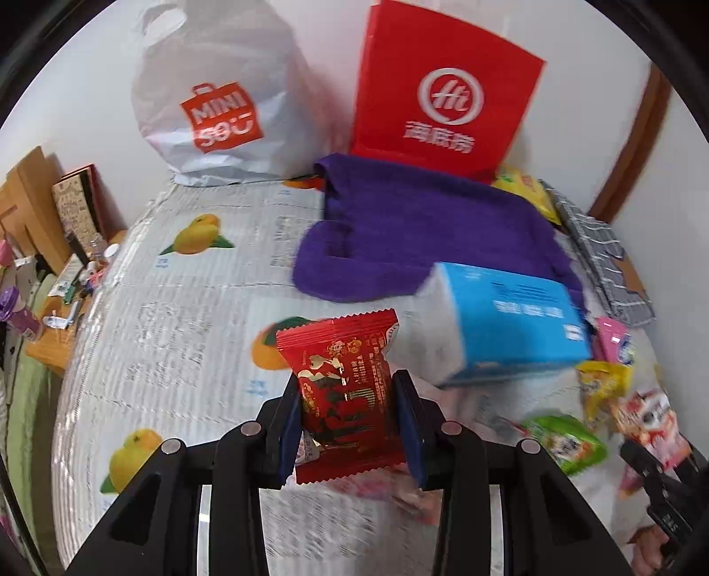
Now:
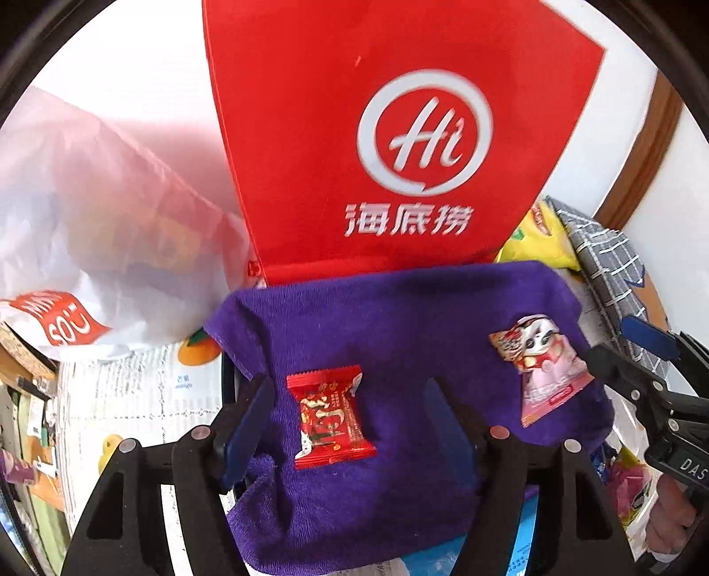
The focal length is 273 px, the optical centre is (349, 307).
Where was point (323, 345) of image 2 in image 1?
[382, 193]
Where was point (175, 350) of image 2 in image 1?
[278, 182]
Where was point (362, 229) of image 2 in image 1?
[414, 136]
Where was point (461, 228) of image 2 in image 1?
[467, 149]
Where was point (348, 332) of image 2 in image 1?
[397, 192]
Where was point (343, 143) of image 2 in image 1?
[414, 89]
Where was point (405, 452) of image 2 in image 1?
[429, 247]
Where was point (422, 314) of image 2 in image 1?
[442, 198]
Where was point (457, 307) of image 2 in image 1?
[464, 203]
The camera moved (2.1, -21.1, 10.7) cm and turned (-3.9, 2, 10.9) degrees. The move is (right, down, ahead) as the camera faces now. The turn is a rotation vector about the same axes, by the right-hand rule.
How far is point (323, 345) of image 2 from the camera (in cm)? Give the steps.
Same point in image 1: (382, 193)
Lens distortion: too large to triangulate
Estimated depth ≈ 22.3 cm
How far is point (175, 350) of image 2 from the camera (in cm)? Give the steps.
Same point in image 1: (278, 182)
Lens distortion: too large to triangulate
Estimated depth ≈ 21.2 cm
